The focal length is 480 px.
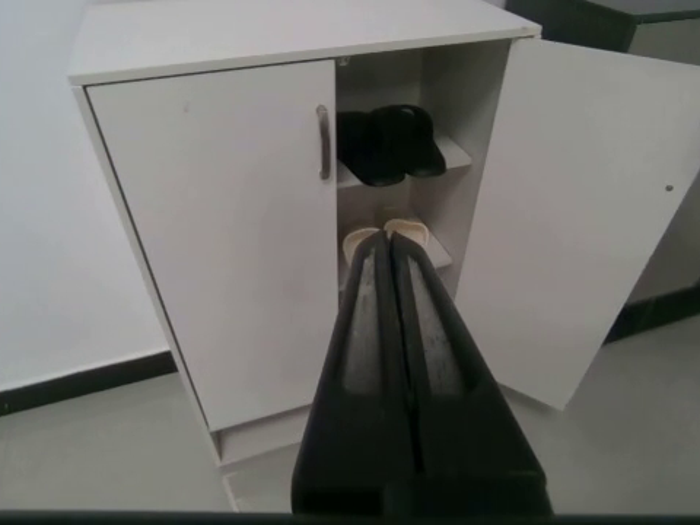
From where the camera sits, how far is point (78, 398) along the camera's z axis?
1.083 meters

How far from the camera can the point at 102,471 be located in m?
0.972

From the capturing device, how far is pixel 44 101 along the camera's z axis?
71.3cm

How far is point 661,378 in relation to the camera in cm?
118.5

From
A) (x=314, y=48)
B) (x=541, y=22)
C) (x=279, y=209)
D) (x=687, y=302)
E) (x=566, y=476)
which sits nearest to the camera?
(x=314, y=48)

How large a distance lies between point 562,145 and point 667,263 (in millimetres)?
630

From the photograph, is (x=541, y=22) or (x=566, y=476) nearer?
(x=541, y=22)

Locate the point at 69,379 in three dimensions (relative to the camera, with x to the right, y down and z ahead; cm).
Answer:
(-62.3, 26.0, 104.9)

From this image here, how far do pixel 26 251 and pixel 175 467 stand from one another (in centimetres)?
51.3

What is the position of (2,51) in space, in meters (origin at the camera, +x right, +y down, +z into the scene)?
(-0.483, -0.293, 0.661)

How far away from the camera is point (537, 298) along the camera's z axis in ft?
2.628

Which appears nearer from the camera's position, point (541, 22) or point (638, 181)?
point (638, 181)

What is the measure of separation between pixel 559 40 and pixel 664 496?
3.034 feet

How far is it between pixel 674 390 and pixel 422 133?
0.931 metres

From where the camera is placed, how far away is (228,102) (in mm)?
506

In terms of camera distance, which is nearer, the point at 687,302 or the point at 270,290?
the point at 270,290

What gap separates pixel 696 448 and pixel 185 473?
1118 millimetres

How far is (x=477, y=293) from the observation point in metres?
0.866

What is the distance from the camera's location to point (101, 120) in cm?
47.0

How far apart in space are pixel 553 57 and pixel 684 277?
85.8 cm

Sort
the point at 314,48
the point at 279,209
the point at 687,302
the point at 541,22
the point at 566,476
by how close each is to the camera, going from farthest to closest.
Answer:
the point at 687,302 → the point at 566,476 → the point at 541,22 → the point at 279,209 → the point at 314,48

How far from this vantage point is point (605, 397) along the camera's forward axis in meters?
1.136

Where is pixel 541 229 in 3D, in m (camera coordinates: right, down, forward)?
(0.293, -0.051, 0.729)
